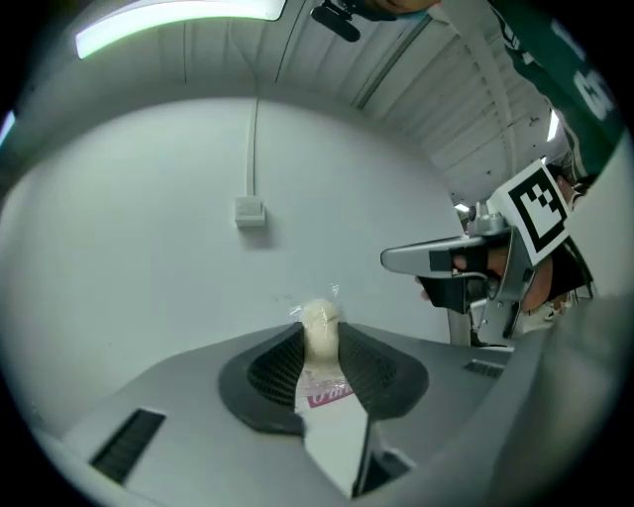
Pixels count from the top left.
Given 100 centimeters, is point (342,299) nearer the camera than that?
Yes.
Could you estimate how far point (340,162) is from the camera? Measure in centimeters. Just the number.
66.0
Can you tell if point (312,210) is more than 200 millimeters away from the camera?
Yes.
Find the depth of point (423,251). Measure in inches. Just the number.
4.9
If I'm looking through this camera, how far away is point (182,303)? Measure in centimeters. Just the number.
29.9
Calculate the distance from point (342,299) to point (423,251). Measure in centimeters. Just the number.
38.4
